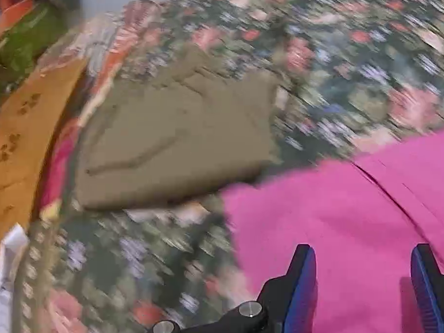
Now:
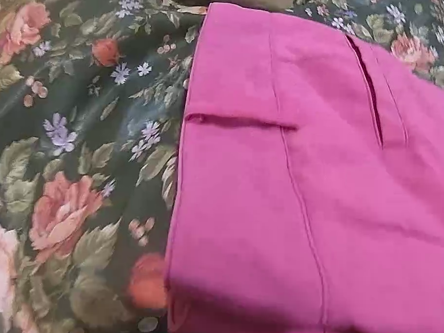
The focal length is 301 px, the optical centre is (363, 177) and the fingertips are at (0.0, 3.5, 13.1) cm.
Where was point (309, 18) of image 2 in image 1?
[303, 154]
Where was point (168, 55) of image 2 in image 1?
[201, 278]
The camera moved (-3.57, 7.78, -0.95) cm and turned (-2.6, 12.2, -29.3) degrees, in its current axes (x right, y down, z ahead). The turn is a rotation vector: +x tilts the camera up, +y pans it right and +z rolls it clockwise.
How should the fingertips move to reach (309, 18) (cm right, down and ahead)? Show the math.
Same point in image 1: (303, 154)
Lens distortion: too large to triangulate
Estimated depth ≈ 25.6 cm
Right of the camera ≈ -5.2 cm
Down from the camera ≈ -15.2 cm
From the fingertips = (right, down, depth) - fingertips = (-5.2, -15.2, 25.6) - (0.0, 3.5, 13.1) = (-5.2, -18.7, 12.5) cm
Would the fingertips close on that exact spot? no
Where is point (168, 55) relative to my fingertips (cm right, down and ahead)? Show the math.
Same point in image 1: (201, 278)
Lens distortion: too large to triangulate
Estimated depth ≈ 17.2 cm
Right of the camera ≈ -14.3 cm
Down from the camera ≈ -8.9 cm
From the fingertips = (right, down, depth) - fingertips = (-14.3, -8.9, 17.2) - (0.0, 3.5, 13.1) = (-14.3, -12.4, 4.1) cm
Would the fingertips close on that exact spot? no
